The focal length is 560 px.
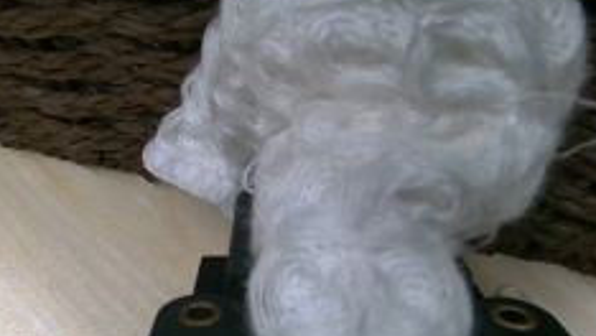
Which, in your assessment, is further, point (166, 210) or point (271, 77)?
point (166, 210)

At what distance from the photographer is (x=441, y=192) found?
6.6cm

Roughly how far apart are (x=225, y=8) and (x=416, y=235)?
3.5 cm

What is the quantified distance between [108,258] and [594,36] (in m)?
0.106

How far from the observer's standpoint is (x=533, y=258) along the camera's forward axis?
0.414 feet

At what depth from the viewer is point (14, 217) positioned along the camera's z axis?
0.128 metres

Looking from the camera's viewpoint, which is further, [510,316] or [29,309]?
[29,309]

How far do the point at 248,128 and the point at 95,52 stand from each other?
3.3cm

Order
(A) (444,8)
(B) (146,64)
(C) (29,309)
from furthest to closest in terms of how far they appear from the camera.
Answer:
(C) (29,309)
(B) (146,64)
(A) (444,8)

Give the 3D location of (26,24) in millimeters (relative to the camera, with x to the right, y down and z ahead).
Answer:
(-43, -23, 86)

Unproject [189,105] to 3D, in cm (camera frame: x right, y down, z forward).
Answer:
(-1.6, -0.9, 8.3)

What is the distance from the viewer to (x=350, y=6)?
5.8cm

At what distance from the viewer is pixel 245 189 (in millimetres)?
88

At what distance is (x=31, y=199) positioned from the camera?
13.0cm

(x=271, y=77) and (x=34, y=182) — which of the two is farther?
(x=34, y=182)

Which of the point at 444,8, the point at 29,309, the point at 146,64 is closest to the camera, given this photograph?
the point at 444,8

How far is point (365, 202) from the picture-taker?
0.066 metres

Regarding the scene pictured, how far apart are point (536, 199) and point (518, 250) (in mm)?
24

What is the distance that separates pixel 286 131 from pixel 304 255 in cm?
1.7

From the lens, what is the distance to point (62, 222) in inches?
5.05

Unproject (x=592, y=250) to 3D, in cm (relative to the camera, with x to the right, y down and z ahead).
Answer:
(6.0, 1.7, 11.6)

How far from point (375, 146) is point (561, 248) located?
7.2 centimetres

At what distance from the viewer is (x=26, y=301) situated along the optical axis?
120 mm
